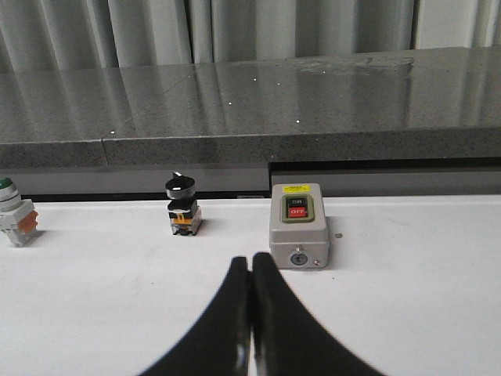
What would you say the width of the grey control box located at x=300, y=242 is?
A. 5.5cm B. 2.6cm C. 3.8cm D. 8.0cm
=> A. 5.5cm
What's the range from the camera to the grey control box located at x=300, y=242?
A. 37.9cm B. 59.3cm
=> A. 37.9cm
